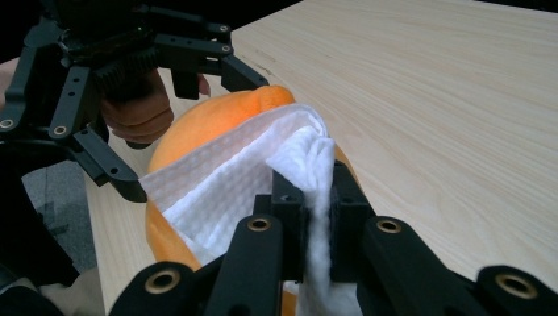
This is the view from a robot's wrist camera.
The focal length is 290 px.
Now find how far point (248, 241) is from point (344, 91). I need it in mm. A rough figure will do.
approx. 300 millimeters

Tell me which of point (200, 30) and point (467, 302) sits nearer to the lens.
point (467, 302)

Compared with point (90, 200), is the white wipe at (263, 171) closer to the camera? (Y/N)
Y

